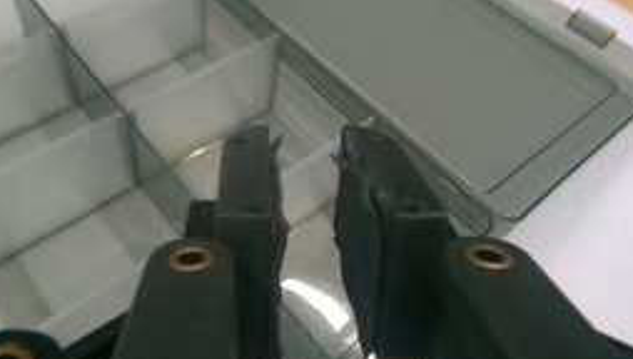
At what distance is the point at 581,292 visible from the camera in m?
0.202

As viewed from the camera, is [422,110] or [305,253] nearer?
[305,253]

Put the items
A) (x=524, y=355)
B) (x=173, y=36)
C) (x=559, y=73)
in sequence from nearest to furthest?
(x=524, y=355) → (x=173, y=36) → (x=559, y=73)

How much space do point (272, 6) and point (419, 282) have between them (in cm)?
20.4

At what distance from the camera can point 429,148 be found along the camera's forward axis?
0.222 meters

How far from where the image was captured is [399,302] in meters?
0.079

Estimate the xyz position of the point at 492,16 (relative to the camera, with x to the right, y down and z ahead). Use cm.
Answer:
(8.7, -8.2, 27.5)

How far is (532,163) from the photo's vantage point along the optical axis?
0.226 meters

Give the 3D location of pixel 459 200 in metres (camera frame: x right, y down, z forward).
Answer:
(0.041, 0.006, 0.165)

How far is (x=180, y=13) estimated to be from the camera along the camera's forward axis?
0.216 meters

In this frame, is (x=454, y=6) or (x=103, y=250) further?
(x=454, y=6)

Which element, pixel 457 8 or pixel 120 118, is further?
pixel 457 8

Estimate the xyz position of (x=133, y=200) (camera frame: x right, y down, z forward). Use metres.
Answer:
(-0.066, 0.008, 0.191)

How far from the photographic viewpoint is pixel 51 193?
0.541 feet

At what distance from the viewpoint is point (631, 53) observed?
0.873 ft

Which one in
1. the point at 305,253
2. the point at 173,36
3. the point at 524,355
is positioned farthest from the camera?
the point at 173,36

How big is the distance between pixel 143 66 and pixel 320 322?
12.7 cm

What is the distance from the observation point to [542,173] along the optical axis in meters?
0.223

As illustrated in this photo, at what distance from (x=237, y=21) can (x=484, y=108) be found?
0.367 feet

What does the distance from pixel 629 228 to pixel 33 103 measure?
232 mm

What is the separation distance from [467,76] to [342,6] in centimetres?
6.8

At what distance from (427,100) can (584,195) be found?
2.79 inches

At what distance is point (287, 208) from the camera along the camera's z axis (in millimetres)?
178
